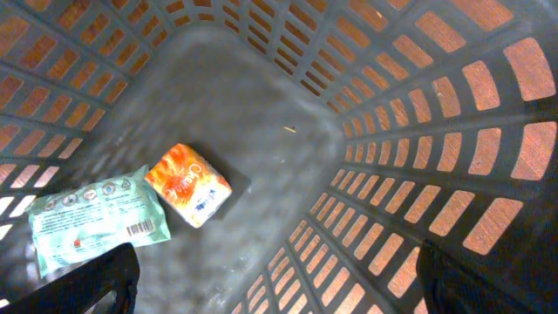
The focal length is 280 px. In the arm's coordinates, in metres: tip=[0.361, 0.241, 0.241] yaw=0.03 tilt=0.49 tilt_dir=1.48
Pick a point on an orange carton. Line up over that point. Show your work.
Orange carton: at (183, 178)
Spot straight below the gripper: (266, 194)
Gap right in the image ≈ -0.082 m
Gap up in the image ≈ 0.018 m
Image right, in the arm's axes = (cos(yaw), sin(yaw)) = (cos(0.03), sin(0.03)) = (1.000, 0.030)
Image up, in the arm's axes = (-sin(yaw), cos(yaw)) = (-0.030, 1.000)
Move = gap right × image right + gap up × image up = -0.082 × (1.000, 0.030) + 0.018 × (-0.030, 1.000) = (-0.083, 0.016) m
Target = tip + move = (0.361, 0.241) + (-0.083, 0.016) = (0.278, 0.257) m
Length of the move = √((-0.083)² + 0.016²) = 0.085 m
Lined up before the move (within 0.02 m)? 0.085 ≥ 0.02, so no
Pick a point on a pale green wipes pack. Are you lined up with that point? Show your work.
Pale green wipes pack: at (91, 218)
Spot straight below the gripper: (266, 194)
Gap right in the image ≈ -0.169 m
Gap up in the image ≈ -0.021 m
Image right, in the arm's axes = (cos(yaw), sin(yaw)) = (cos(0.03), sin(0.03)) = (1.000, 0.030)
Image up, in the arm's axes = (-sin(yaw), cos(yaw)) = (-0.030, 1.000)
Move = gap right × image right + gap up × image up = -0.169 × (1.000, 0.030) + (-0.021) × (-0.030, 1.000) = (-0.168, -0.026) m
Target = tip + move = (0.361, 0.241) + (-0.168, -0.026) = (0.193, 0.215) m
Length of the move = √((-0.168)² + (-0.026)²) = 0.170 m
Lined up (within 0.02 m)? 0.170 ≥ 0.02, so no
